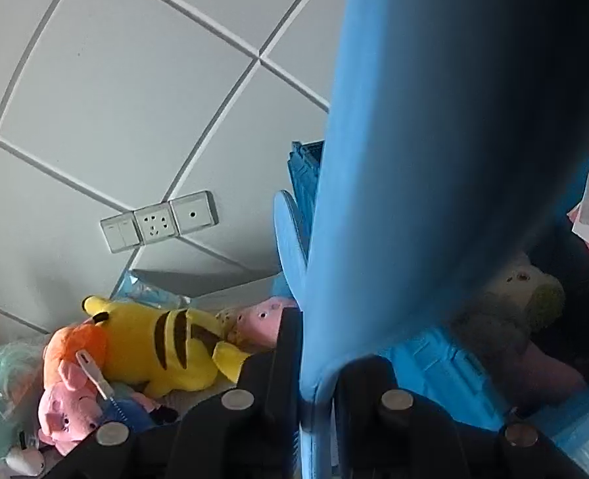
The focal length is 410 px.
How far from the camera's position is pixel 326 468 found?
3.70 inches

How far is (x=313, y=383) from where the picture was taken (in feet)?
0.29

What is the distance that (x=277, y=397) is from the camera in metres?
0.09

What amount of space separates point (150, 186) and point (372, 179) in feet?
2.75

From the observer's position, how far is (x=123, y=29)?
65.3 centimetres

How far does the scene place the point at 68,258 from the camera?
0.83 meters

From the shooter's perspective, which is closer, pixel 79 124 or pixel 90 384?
pixel 90 384

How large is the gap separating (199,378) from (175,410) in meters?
0.08

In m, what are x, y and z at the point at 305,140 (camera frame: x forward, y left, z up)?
(0.873, -0.023, 0.218)

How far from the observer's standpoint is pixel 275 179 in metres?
0.90

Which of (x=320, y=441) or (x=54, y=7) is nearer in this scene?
(x=320, y=441)

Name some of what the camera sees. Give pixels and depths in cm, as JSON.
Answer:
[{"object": "pink pig", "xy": [71, 412], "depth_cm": 44.5}, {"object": "flat blue boomerang-shaped toy", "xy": [472, 50], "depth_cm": 4.2}, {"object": "tiled wall", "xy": [84, 37], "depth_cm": 63.5}]

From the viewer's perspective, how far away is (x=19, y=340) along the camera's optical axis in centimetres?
88.6

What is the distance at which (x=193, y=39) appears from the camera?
27.74 inches

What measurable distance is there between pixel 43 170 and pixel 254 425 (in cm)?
85.4

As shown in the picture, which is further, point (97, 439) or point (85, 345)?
point (85, 345)

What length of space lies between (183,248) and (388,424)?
2.888 ft

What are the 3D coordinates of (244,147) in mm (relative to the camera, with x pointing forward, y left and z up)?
(841, 108, 196)
